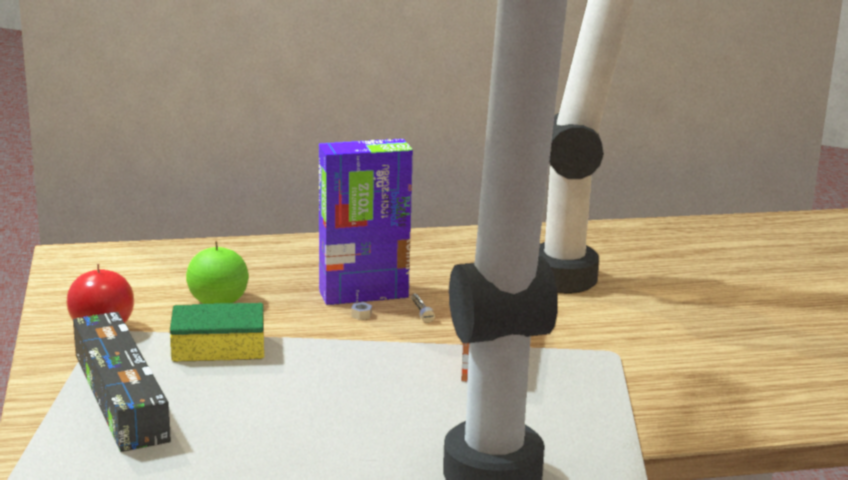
Give me the depth of the sponge at pixel 217,332.
1: 1.25 metres
2: 2.13 metres
1
Give me the depth of point 474,355.
1: 1.03 metres
2: 0.50 metres
1
Give me the depth of the bolt at pixel 424,310.
1: 1.35 metres
2: 0.76 metres
3: 0.43 metres
1
